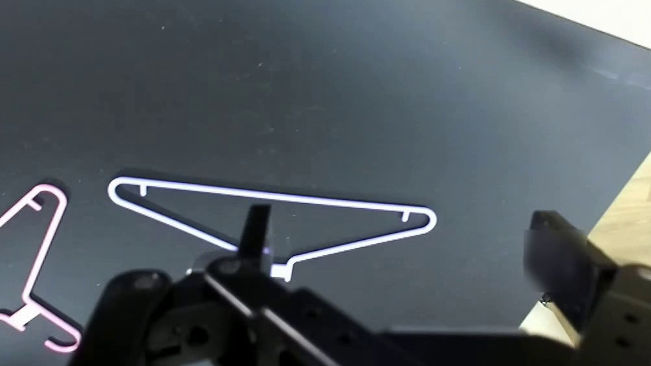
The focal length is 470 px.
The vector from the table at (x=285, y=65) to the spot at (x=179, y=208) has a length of 21.6 cm.
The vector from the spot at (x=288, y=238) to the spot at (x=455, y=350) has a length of 51.0 cm.
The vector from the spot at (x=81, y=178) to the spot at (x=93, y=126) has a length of 7.0 cm.
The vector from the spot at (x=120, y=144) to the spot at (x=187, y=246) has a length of 15.4 cm.
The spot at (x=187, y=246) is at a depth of 59.2 cm.
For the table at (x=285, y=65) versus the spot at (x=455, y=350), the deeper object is the table at (x=285, y=65).
